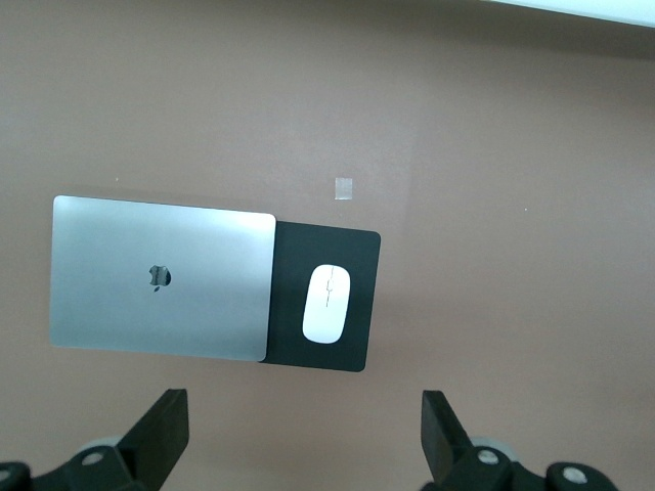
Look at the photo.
How far left or right of the fingertips is the white mouse in millimeters? Use signs: + is right.
7
Measured only along the gripper's pointing direction, how far away from the fingertips is the white mouse in millimeters?
400
